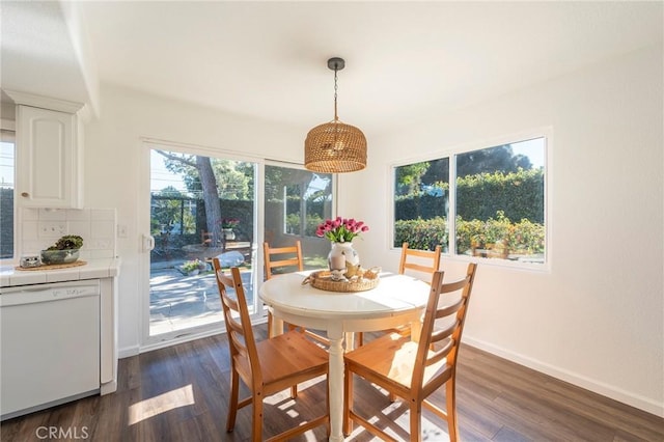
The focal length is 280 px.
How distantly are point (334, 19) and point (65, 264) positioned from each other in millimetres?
2463

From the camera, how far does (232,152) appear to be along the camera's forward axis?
310cm

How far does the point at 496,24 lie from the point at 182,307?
3.49m

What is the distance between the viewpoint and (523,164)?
2.49 meters

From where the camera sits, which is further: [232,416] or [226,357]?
[226,357]

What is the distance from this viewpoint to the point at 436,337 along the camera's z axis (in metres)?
1.30

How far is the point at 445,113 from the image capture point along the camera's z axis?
9.83 feet

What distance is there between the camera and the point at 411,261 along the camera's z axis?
3340mm

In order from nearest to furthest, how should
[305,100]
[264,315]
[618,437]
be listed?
1. [618,437]
2. [305,100]
3. [264,315]

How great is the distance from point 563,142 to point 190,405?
3.32 metres

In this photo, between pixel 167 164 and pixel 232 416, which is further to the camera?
pixel 167 164

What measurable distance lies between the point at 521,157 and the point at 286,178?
8.23ft

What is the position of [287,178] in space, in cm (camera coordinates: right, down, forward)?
(-56, -54, 360)

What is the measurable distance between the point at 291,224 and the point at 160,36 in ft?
7.45

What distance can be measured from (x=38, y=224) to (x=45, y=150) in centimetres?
60

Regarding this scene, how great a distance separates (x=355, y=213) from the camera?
4113 mm

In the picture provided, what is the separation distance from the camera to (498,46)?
6.13ft

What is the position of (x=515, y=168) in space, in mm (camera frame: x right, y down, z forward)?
(1655, -473, 2541)

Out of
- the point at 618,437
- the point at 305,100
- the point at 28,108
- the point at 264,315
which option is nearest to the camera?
the point at 618,437

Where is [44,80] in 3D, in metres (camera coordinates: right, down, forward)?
(-1.81, -0.88, 1.77)

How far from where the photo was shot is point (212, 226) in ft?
9.91

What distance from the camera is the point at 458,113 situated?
9.50ft

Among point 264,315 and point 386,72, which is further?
point 264,315
